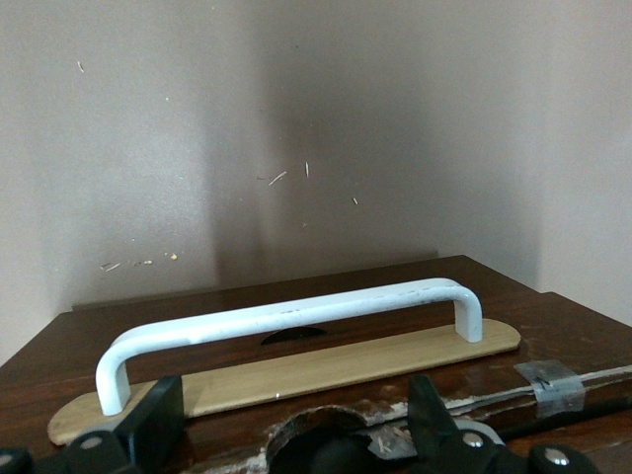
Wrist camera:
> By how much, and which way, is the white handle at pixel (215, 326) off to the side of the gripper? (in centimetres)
3.0 centimetres left.
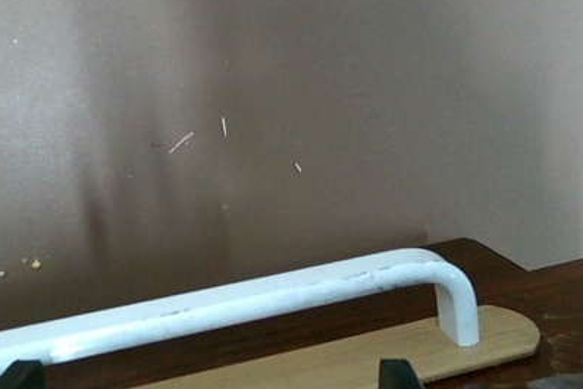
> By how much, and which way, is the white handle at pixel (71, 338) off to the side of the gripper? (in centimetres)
4.2 centimetres left.
